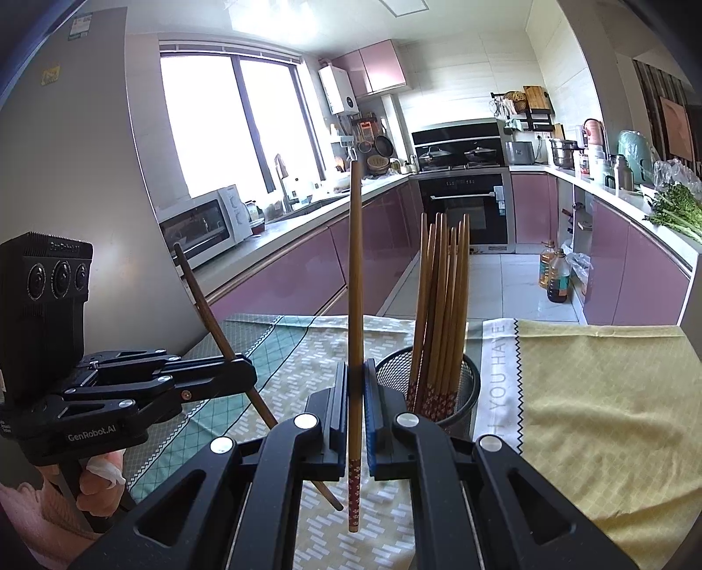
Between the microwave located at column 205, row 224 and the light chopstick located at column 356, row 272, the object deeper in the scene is the microwave.
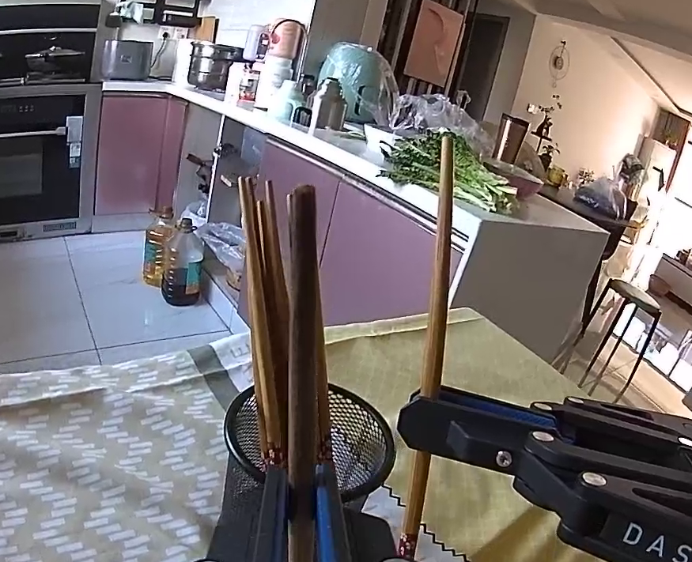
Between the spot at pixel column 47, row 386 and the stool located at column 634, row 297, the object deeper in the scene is the stool located at column 634, row 297.
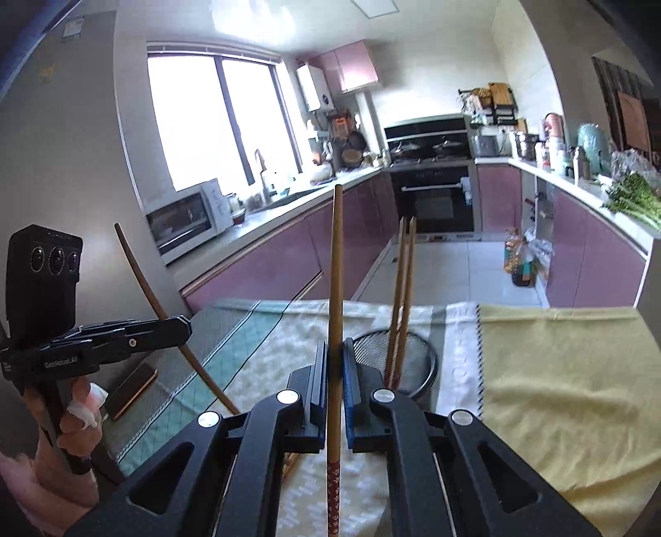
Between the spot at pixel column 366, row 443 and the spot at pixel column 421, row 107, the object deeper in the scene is the spot at pixel column 421, row 107.
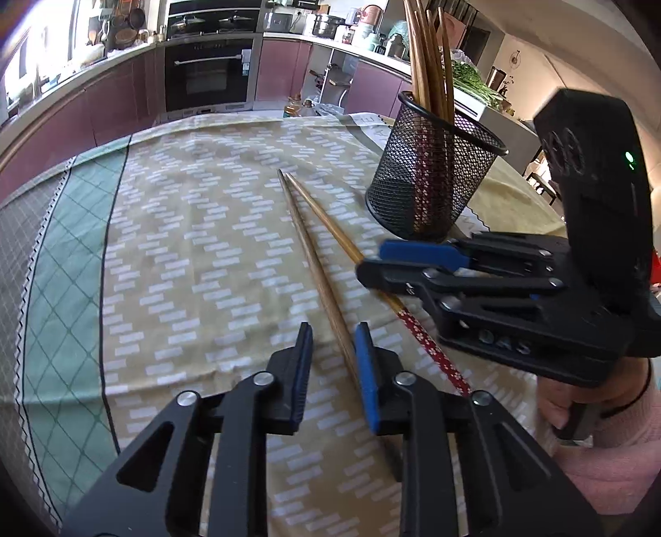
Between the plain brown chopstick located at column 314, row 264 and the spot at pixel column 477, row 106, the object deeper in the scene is the spot at pixel column 477, row 106.
